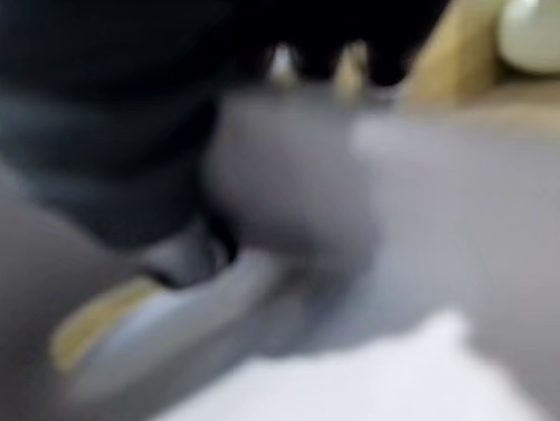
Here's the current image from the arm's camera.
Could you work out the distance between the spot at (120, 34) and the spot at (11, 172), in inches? 1.7
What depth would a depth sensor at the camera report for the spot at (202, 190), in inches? 4.7
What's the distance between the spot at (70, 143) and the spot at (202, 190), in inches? 1.9
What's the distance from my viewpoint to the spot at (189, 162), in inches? 3.7
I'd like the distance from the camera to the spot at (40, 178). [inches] 3.1
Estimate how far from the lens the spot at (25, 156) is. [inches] 3.0
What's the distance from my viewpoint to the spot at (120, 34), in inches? 2.6
